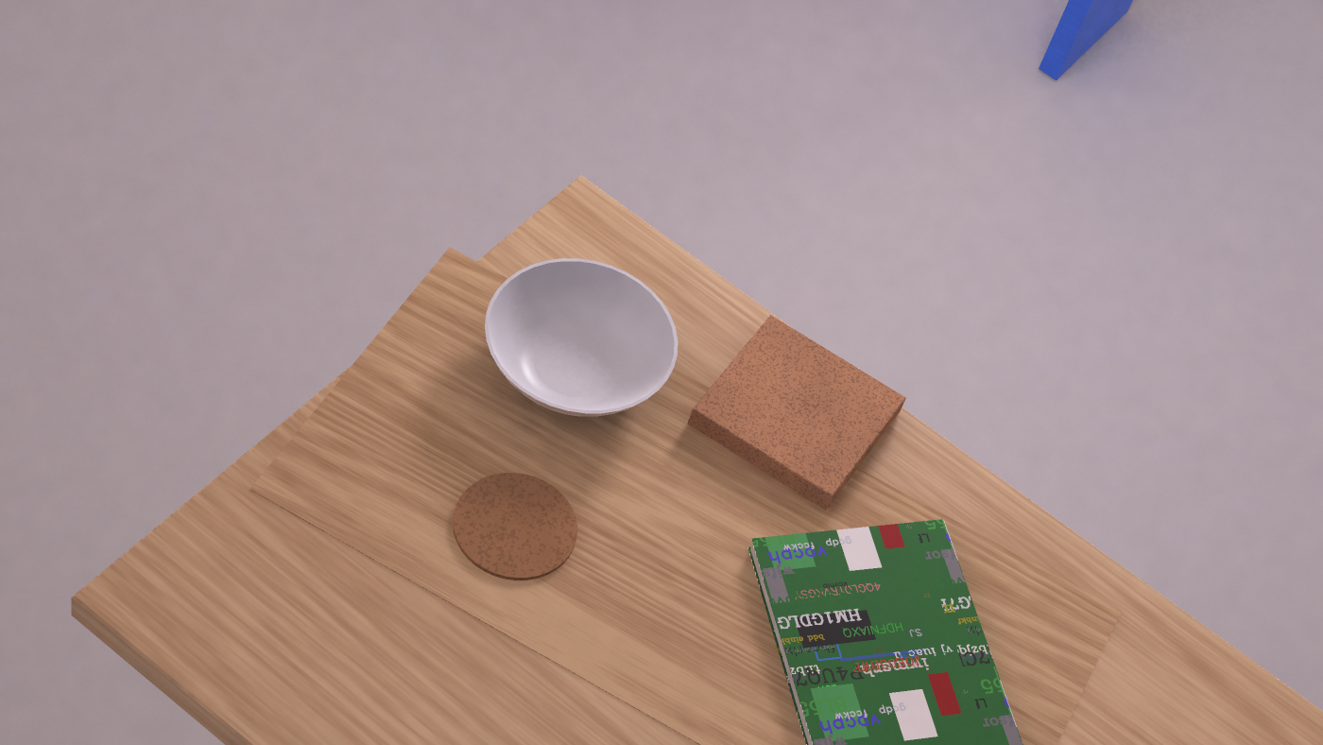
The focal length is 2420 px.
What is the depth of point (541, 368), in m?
1.938
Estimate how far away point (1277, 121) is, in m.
3.612
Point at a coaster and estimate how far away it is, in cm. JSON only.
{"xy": [515, 526], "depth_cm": 184.3}
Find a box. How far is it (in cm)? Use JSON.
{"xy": [797, 411], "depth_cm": 193.8}
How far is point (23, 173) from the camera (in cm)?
310.7
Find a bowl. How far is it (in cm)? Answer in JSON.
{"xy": [580, 337], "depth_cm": 196.4}
